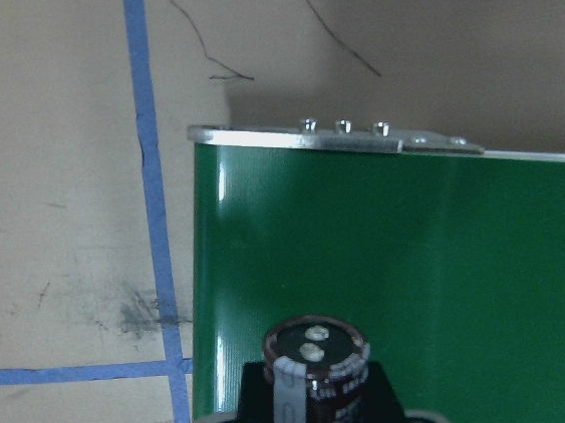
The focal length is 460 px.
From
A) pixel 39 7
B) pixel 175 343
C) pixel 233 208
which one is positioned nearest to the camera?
pixel 233 208

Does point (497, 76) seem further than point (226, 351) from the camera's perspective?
Yes

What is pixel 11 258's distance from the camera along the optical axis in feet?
0.842

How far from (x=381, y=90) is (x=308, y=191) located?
0.090m

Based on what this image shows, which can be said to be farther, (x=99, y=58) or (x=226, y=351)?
(x=99, y=58)

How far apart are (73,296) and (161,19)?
6.25 inches

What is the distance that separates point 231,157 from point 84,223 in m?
0.120

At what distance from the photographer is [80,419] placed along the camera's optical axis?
0.283 metres

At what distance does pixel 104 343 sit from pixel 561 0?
1.009 feet

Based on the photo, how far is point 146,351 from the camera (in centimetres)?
27.3

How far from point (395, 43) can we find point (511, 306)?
13.7 centimetres

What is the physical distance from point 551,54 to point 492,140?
2.01 inches

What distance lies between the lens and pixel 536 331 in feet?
0.670

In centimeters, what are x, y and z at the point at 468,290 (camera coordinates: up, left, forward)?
(-3.4, -7.9, 19.8)

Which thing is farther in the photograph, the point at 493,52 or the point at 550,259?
the point at 493,52

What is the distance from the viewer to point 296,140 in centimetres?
17.6

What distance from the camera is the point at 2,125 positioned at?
239mm

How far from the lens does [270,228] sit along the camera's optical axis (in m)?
0.187

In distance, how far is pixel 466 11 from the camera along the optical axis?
23.4cm

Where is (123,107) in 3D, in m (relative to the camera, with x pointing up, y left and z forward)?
(0.053, 0.082, 0.239)

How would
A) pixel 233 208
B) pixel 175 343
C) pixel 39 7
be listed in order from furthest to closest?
pixel 175 343 > pixel 39 7 > pixel 233 208

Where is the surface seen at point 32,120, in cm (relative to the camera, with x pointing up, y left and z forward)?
(4.7, 12.9, 23.9)

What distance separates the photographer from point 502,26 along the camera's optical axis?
23.7cm
